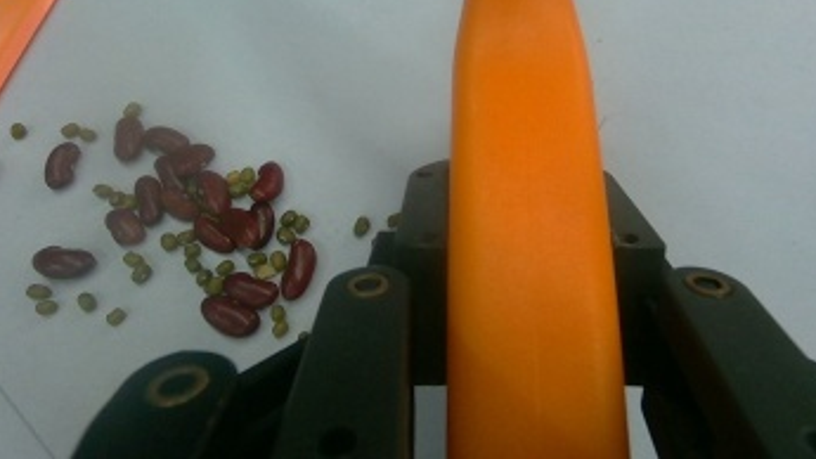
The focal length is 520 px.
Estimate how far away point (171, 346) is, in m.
0.14
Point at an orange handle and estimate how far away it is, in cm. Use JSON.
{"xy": [535, 389], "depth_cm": 6.4}
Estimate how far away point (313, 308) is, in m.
0.14
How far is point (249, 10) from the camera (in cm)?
18.7
